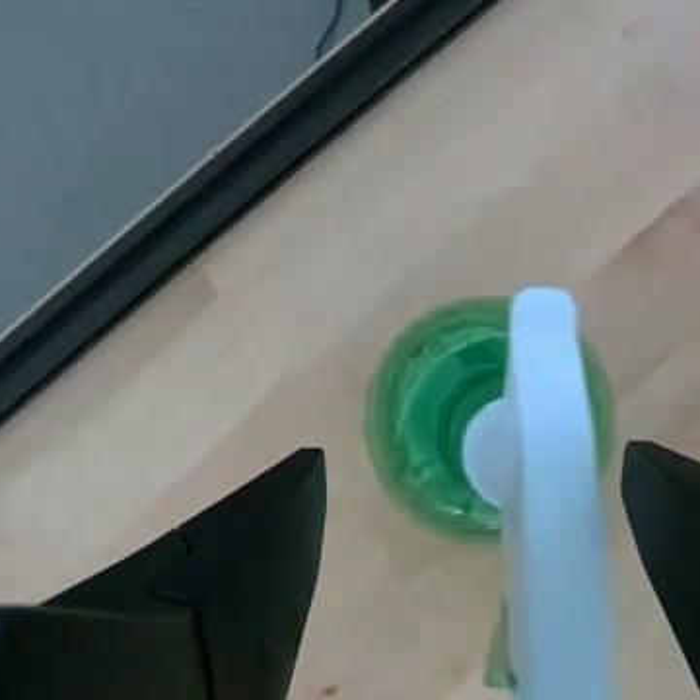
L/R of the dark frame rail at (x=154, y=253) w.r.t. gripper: left
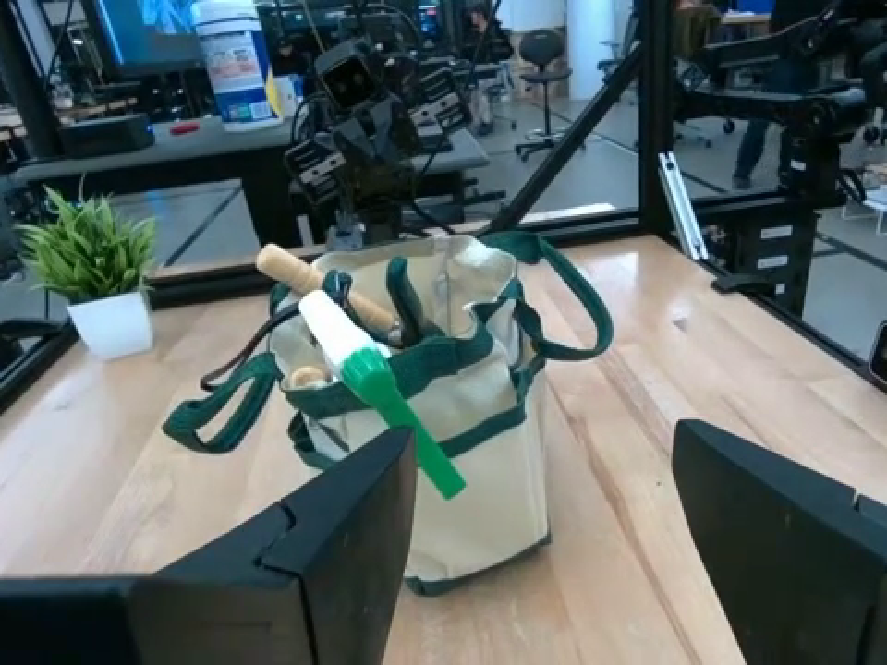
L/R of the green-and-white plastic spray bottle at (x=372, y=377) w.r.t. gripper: left
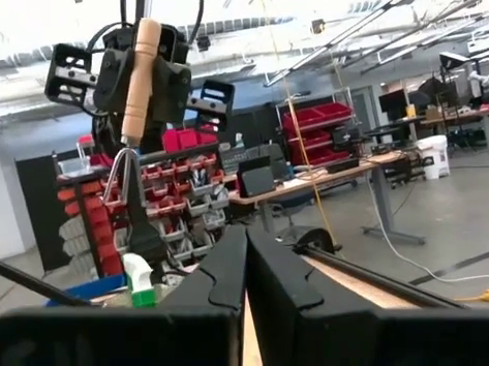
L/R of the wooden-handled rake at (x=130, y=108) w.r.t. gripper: left
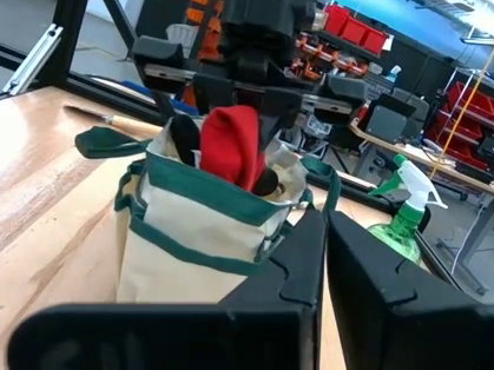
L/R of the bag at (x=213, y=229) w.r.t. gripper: left
